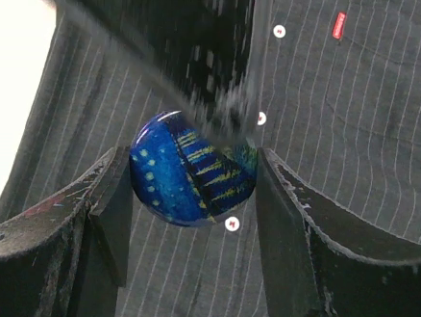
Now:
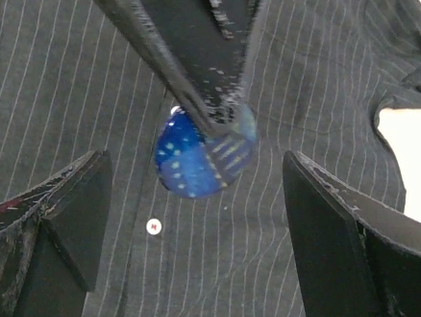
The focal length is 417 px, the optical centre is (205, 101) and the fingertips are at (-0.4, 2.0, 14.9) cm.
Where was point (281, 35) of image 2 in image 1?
[371, 44]
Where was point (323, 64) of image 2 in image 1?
[420, 72]
